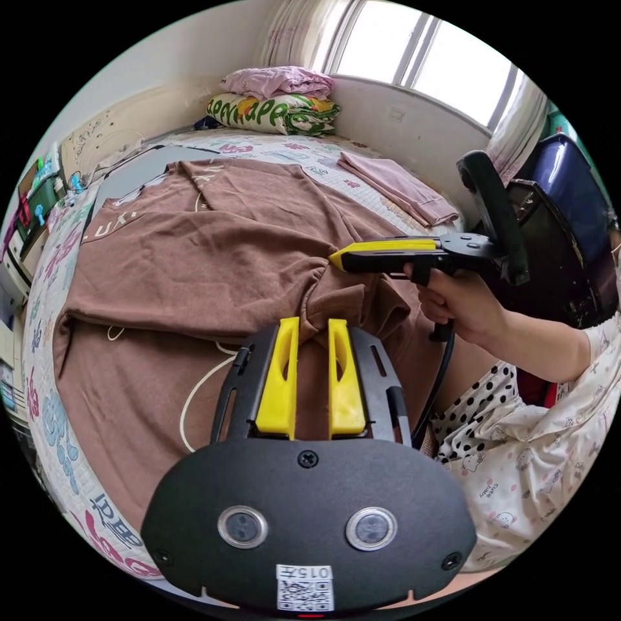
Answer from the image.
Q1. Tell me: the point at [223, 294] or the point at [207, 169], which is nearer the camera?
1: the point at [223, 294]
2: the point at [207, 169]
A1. 1

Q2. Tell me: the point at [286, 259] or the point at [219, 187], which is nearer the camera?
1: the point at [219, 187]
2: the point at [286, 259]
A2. 2

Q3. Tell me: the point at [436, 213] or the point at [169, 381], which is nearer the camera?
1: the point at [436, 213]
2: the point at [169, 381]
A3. 2

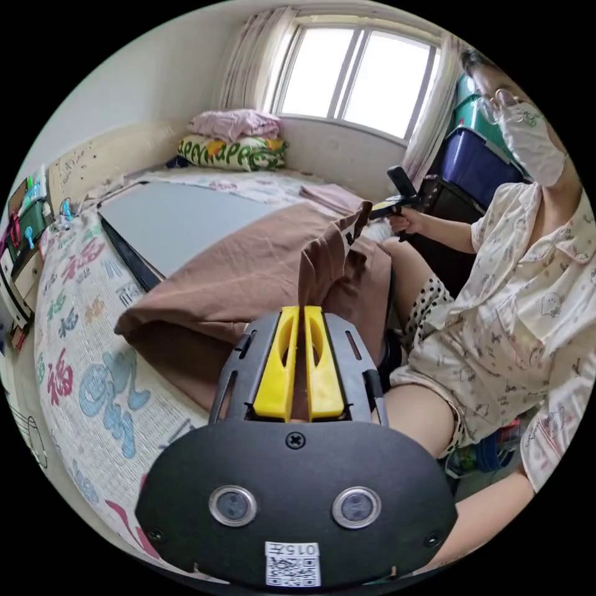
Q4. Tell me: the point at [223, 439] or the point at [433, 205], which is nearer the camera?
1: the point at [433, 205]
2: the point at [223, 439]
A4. 2

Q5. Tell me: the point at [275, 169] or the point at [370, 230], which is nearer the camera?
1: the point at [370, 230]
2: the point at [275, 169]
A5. 1

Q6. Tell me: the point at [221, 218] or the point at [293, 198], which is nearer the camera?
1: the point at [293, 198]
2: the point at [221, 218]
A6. 2

